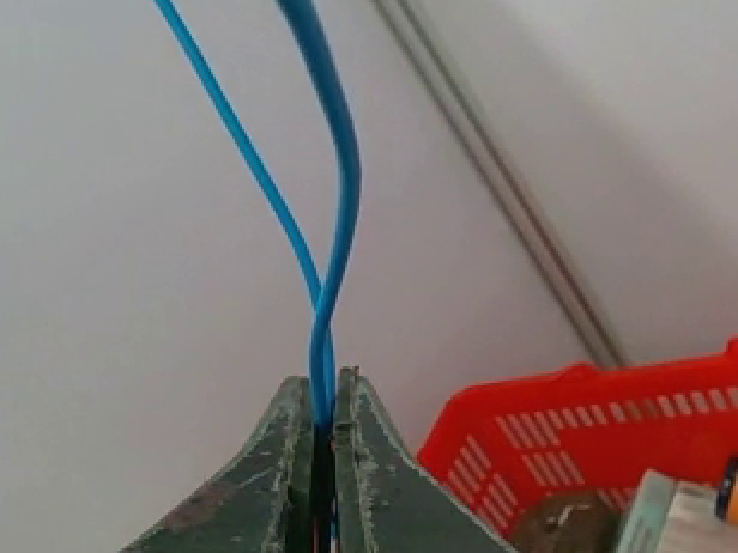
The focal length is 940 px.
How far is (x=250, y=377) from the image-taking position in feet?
2.870

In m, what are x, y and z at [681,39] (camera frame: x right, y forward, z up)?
(0.236, 0.709, 0.179)

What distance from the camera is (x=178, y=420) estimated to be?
844mm

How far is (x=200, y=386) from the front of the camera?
852 mm

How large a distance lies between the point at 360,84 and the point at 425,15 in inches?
3.75

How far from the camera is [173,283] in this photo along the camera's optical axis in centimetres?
83.4

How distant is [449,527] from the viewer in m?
0.087

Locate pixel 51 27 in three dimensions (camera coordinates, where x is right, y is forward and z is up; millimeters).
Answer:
(-264, 772, 207)

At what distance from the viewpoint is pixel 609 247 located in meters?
0.951

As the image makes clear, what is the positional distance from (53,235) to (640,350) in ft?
2.051

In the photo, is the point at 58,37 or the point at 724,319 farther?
the point at 724,319

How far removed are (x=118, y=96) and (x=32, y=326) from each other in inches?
8.20

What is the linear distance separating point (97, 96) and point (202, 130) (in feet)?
0.318

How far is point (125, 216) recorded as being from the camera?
31.89 inches

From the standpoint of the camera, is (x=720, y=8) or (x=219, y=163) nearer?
(x=720, y=8)

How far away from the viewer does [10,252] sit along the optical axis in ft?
2.514

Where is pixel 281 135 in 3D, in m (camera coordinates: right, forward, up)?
(-0.082, 0.877, 0.132)

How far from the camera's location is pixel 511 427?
929mm

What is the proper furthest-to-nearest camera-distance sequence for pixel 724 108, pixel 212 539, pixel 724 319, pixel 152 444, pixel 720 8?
pixel 724 319 → pixel 152 444 → pixel 724 108 → pixel 720 8 → pixel 212 539

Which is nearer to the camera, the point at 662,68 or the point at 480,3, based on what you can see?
the point at 662,68

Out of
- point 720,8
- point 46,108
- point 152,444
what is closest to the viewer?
point 720,8

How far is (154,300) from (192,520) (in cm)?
75.8

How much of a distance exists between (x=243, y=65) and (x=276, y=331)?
24.8 centimetres
